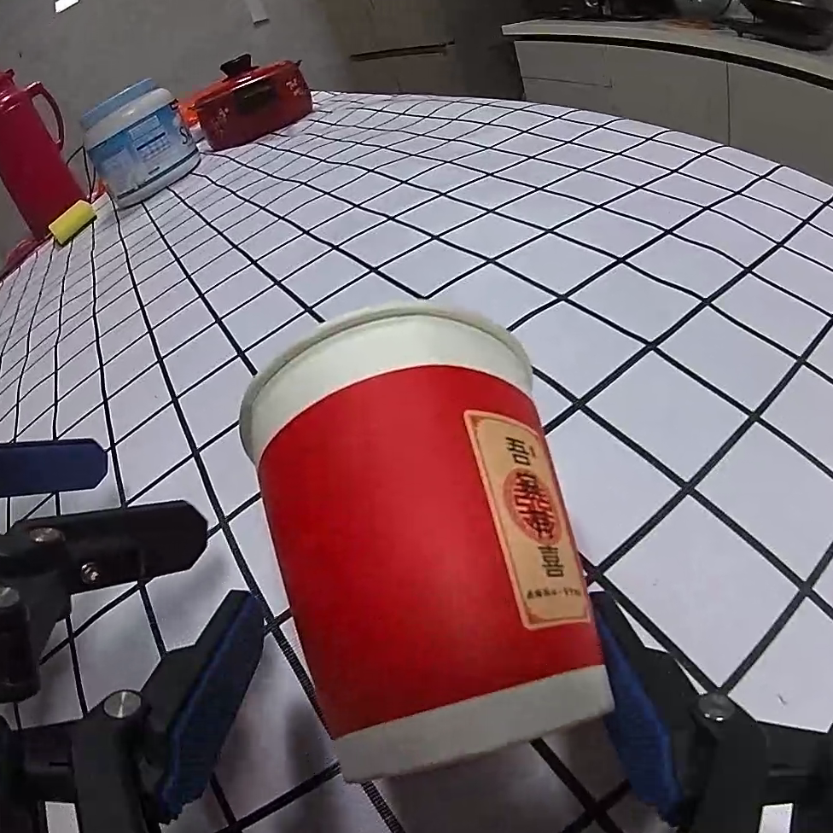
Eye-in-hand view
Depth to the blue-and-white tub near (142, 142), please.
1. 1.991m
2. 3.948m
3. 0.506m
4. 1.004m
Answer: 3.
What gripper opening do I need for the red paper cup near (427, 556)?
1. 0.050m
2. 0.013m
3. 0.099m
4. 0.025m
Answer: 1.
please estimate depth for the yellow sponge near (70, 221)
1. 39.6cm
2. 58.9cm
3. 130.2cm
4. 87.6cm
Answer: 2.
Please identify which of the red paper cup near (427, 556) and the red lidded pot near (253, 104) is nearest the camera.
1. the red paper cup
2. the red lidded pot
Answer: 1.
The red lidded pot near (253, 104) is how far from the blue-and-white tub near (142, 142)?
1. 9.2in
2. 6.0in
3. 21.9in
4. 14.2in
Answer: 2.
